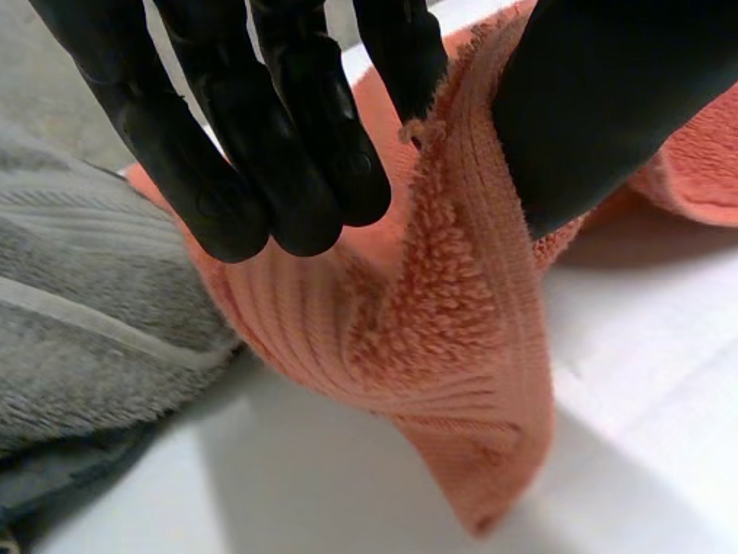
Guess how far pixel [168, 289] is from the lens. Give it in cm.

21.0 centimeters.

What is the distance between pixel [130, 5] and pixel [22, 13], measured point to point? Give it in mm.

496 millimeters.

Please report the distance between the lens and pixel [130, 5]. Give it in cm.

10.0 centimeters.

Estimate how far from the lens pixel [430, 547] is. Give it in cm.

13.2 centimeters.

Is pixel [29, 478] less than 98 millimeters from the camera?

Nope.

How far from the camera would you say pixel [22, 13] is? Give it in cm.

48.5 centimeters.

